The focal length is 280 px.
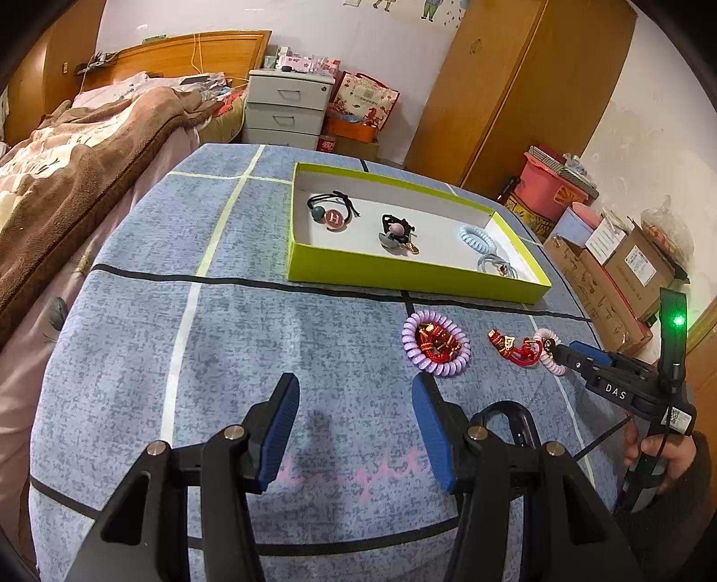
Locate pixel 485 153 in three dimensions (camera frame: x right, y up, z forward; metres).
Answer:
(0.531, 0.628, 0.897)

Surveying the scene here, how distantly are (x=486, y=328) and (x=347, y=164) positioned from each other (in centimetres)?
29.2

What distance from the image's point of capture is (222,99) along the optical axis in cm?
88.6

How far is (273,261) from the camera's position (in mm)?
200

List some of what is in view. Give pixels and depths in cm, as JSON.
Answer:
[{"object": "pink bead", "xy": [395, 231], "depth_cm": 24.9}]

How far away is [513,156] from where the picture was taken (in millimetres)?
884

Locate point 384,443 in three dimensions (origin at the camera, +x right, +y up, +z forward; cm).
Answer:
(1.6, -7.2, 13.5)

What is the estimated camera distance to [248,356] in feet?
0.48

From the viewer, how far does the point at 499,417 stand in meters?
0.17

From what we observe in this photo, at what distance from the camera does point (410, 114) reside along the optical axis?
4.658 ft

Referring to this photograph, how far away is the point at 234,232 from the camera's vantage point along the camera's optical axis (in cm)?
20.8

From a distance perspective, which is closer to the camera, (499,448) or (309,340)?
(499,448)

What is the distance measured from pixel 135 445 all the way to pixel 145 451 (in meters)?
0.06

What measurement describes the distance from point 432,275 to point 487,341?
0.07m

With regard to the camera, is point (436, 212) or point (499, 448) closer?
point (499, 448)

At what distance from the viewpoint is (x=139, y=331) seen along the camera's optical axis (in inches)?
5.04

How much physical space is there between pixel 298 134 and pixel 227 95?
442mm
